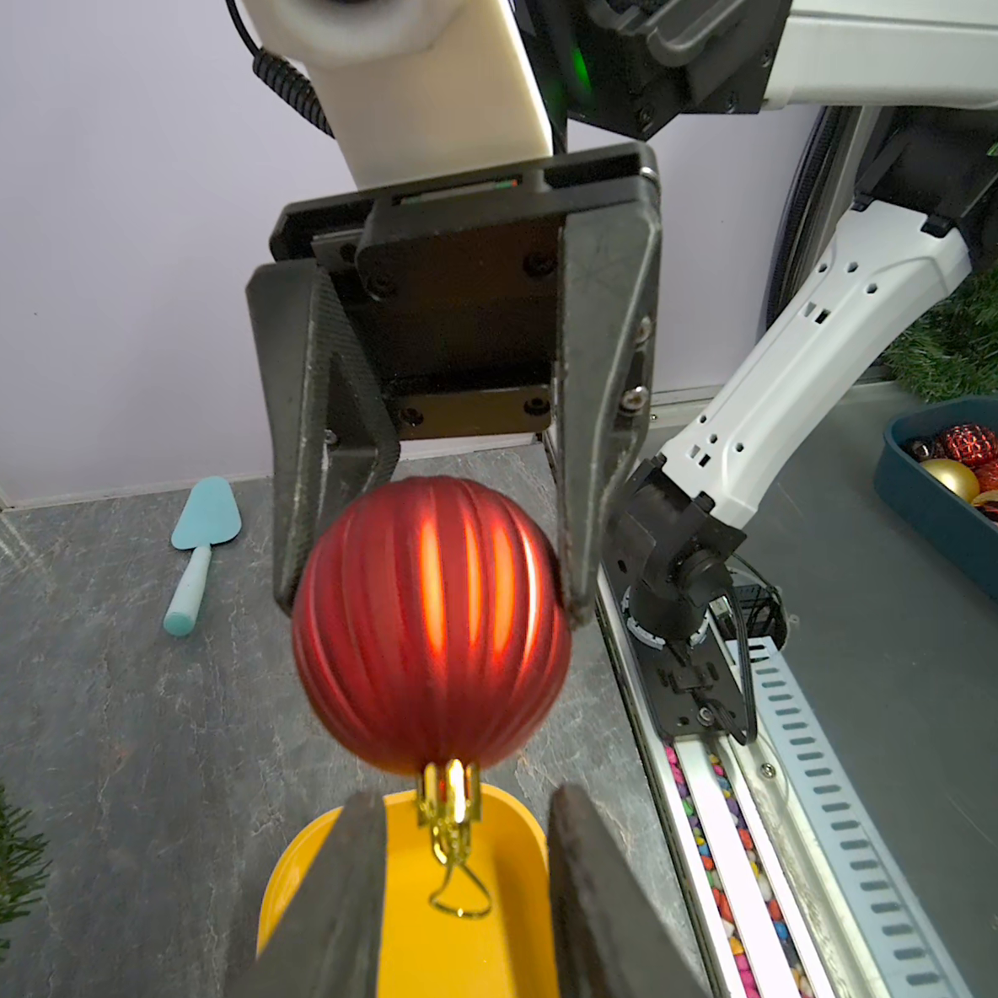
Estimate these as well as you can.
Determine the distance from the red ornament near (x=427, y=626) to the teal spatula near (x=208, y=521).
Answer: ~59.4 cm
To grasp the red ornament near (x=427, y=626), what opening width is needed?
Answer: ~4.6 cm
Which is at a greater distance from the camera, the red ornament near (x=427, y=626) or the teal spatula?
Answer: the teal spatula
